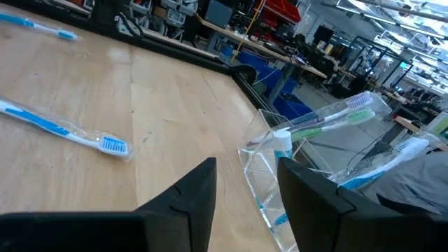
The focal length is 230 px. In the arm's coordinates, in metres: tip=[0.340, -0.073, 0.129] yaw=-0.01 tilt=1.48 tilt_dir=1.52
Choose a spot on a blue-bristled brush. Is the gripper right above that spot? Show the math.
Blue-bristled brush: at (66, 132)
Spot straight below the gripper: below the picture
Error right in the picture: about -0.148 m
Error up in the picture: about 0.127 m
Picture right, in the arm's axes = (cos(yaw), sin(yaw)) = (cos(-0.01), sin(-0.01)) = (1.000, -0.010)
Picture up, in the arm's axes = (-sin(yaw), cos(yaw)) = (0.010, 1.000)
Move = error right * picture right + error up * picture up = -0.148 * (1.000, -0.010) + 0.127 * (0.010, 1.000) = (-0.147, 0.128) m
New position = tip + move = (0.340, -0.073) + (-0.147, 0.128) = (0.193, 0.055) m
Distance to move = sqrt((-0.147)^2 + 0.128^2) = 0.195 m
Lined up (within 0.02 m)? 0.195 >= 0.02, so no
